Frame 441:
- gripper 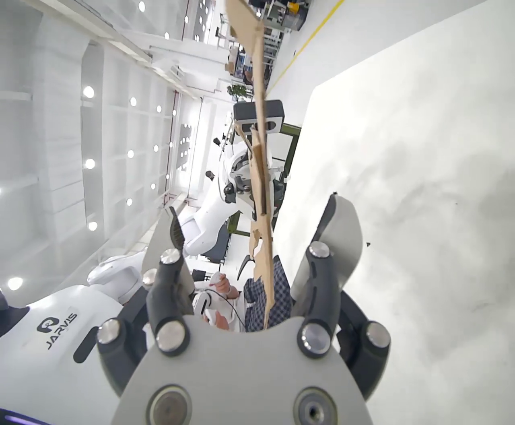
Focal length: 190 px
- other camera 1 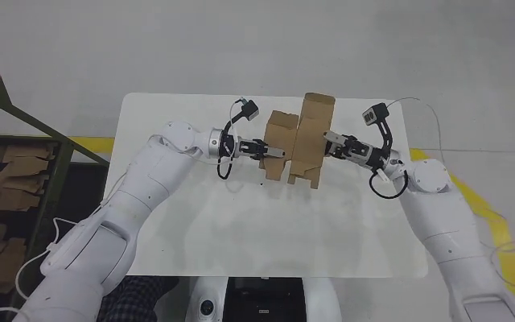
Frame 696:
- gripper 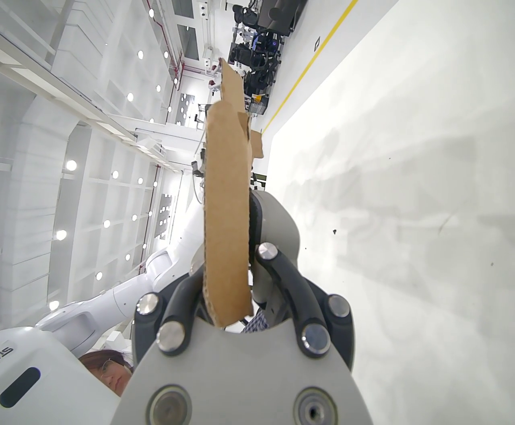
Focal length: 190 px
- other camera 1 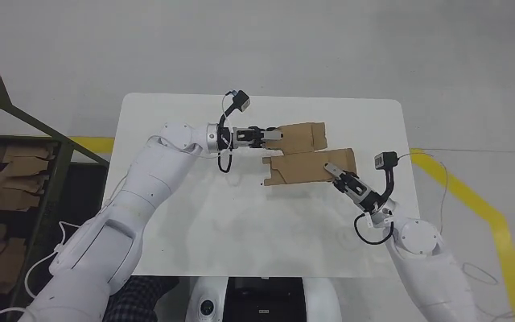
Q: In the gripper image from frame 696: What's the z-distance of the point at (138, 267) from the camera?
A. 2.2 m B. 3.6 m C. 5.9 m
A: C
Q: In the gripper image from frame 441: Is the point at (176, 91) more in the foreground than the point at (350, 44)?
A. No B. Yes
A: A
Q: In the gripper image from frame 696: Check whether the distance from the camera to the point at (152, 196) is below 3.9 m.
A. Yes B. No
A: B
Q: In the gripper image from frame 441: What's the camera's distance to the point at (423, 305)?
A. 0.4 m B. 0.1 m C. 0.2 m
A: C
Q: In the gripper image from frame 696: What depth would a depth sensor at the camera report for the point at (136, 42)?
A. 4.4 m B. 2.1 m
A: A
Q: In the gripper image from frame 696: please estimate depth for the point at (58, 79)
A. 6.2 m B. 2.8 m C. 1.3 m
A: B
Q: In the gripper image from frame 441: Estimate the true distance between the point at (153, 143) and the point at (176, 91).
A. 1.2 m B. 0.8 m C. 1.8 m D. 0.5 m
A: C
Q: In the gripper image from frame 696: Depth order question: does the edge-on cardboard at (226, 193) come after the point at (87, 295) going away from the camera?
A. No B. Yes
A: A
